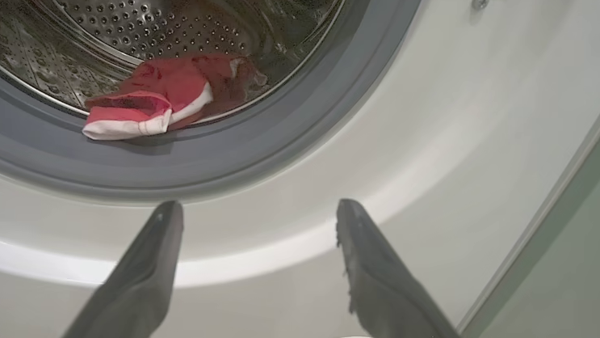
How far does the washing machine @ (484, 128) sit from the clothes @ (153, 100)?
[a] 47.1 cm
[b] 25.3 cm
[b]
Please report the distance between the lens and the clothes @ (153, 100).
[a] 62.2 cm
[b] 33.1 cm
[b]
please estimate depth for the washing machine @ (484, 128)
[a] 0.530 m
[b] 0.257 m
[b]
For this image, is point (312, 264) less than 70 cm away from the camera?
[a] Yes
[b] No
[a]
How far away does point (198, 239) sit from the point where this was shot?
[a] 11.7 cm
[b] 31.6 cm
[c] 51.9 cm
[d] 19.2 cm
[b]
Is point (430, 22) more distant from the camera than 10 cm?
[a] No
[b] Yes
[b]
